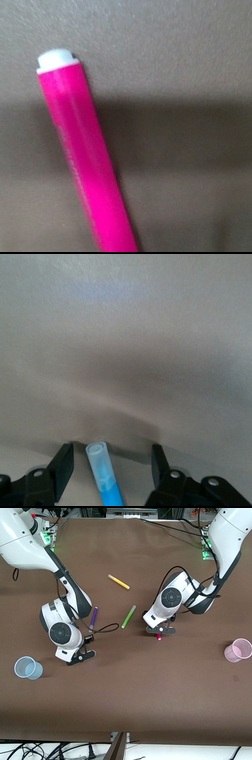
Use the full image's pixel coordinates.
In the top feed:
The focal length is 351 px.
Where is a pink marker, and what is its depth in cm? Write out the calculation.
Position in the image: (94, 200)
Opposite edges: (85, 210), (122, 198)
Apparent size = sqrt((122 - 85)^2 + (210 - 198)^2) = 39 px
Real size ≈ 1.5 cm
Distance from the camera = focal length * real size / apparent size = 351 * 1.5 / 39 = 13.5 cm
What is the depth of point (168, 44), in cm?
13.1
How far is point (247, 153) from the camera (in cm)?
14.7
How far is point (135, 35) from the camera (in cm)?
13.0
